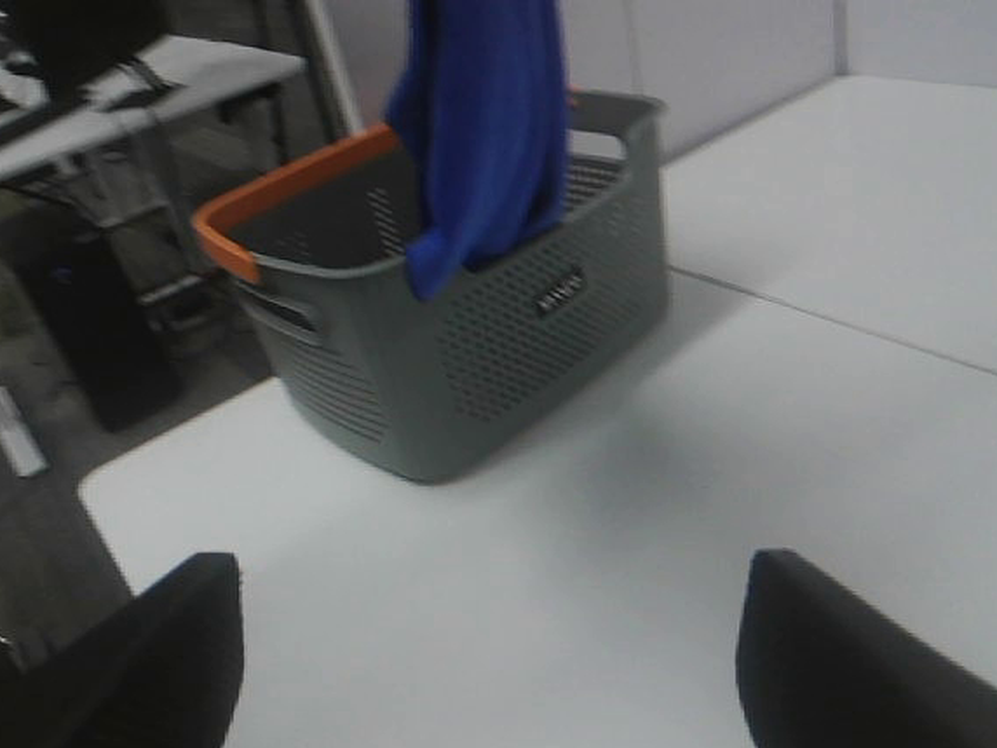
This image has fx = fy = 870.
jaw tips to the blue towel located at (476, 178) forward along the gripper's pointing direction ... 42 cm
